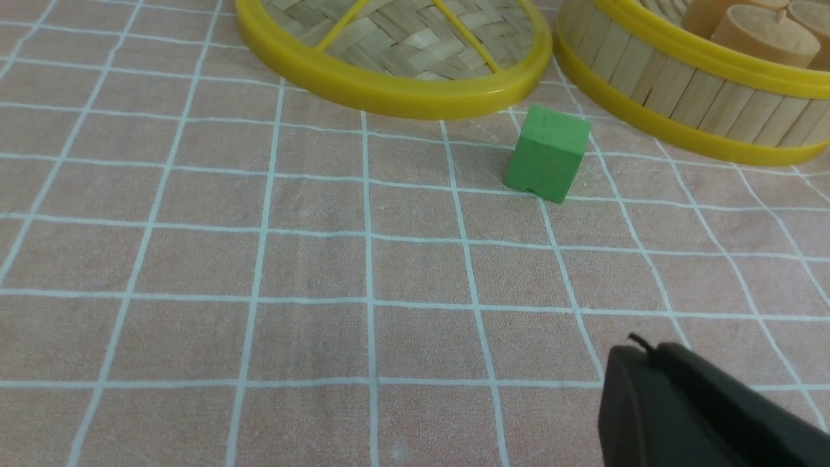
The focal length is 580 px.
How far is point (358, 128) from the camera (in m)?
0.333
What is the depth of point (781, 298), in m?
0.301
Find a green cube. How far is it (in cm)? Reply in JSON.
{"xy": [552, 146], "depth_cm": 29.9}
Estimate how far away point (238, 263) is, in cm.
25.1
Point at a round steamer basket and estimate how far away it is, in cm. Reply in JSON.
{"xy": [727, 104], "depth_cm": 35.7}
